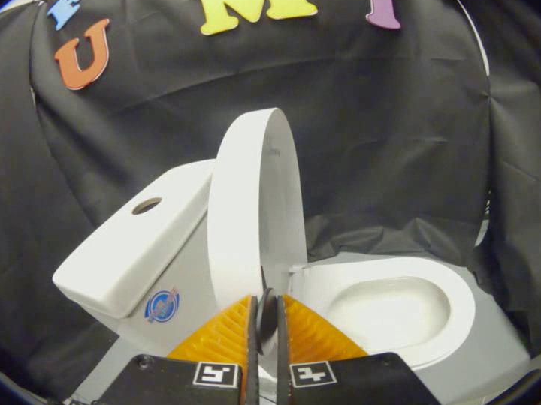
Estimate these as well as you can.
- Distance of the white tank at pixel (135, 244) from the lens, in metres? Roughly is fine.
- Somewhere near 0.24 metres.
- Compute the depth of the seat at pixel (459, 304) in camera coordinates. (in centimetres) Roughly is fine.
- Somewhere near 34 centimetres.
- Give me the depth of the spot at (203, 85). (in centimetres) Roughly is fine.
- 77 centimetres.
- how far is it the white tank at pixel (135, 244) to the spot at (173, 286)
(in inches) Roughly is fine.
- Estimated: 3 inches.
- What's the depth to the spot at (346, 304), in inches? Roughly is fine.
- It's 20 inches away.
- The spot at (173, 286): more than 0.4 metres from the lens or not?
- no
